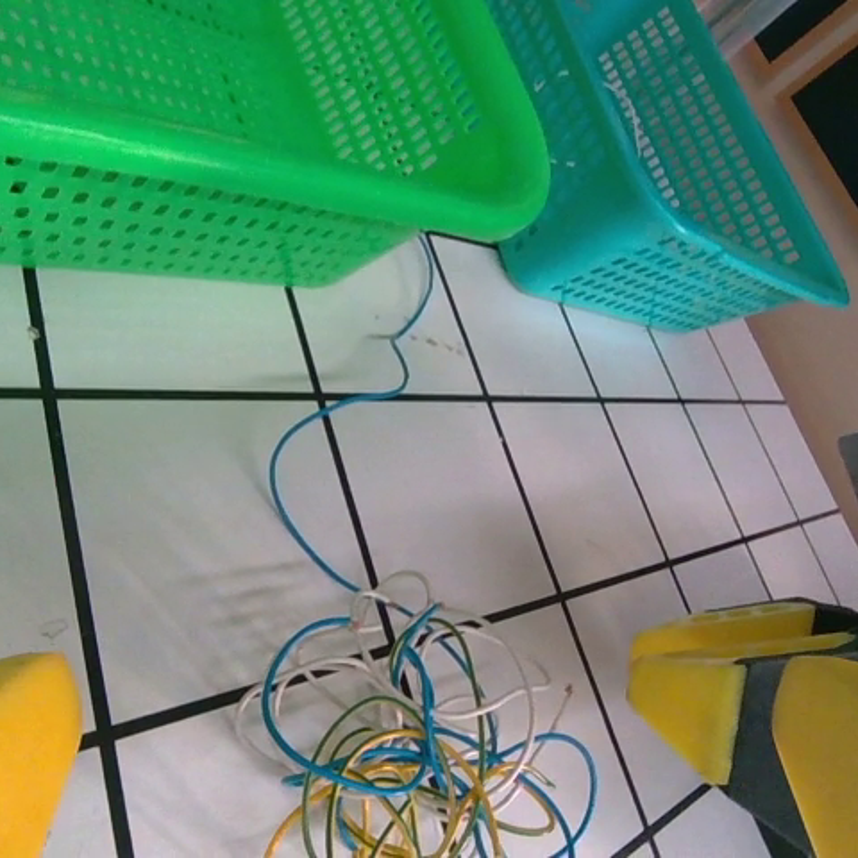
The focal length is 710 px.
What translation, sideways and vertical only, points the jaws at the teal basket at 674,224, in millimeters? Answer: Right 111mm, up 17mm
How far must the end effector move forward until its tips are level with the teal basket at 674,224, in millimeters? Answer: Around 250mm
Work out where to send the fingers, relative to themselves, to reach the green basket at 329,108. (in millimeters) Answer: Left 43mm, up 62mm, forward 293mm
